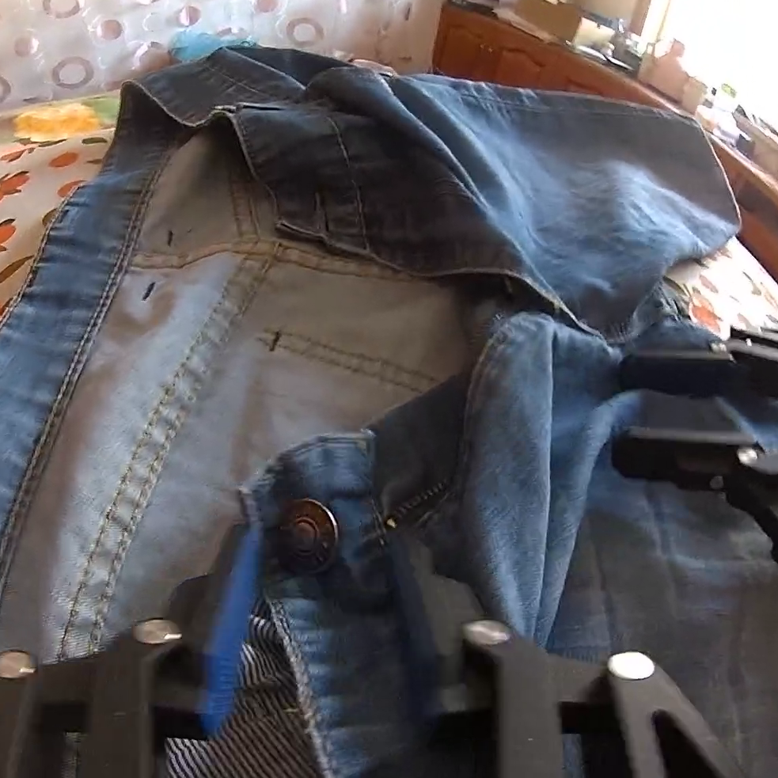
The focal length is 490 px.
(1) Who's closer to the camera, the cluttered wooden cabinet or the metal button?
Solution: Looks like the metal button.
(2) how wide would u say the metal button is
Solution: 15 mm
